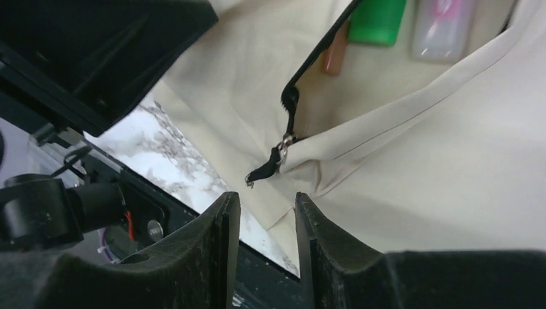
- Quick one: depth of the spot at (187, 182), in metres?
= 0.365
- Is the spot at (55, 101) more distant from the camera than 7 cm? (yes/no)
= Yes
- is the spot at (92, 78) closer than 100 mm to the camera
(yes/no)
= No
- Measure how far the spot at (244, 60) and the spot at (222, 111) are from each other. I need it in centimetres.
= 4.6
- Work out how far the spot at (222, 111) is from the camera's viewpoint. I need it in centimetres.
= 23.8
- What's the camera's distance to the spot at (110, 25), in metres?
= 0.136
